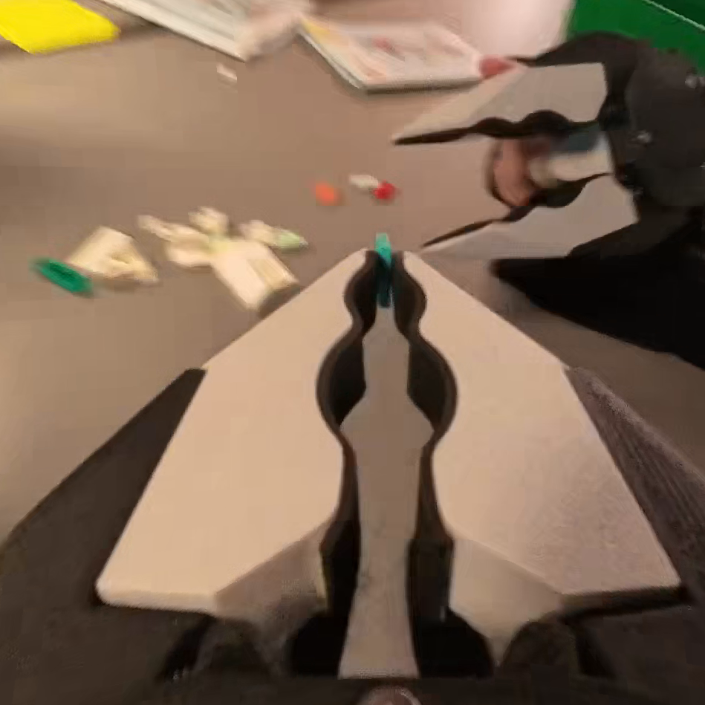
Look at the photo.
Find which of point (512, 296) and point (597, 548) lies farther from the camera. point (512, 296)
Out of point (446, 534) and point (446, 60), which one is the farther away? point (446, 60)
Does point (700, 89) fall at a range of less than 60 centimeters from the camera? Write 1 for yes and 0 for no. 1
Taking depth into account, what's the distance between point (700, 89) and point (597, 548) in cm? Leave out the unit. 27.8
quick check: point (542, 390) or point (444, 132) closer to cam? point (542, 390)
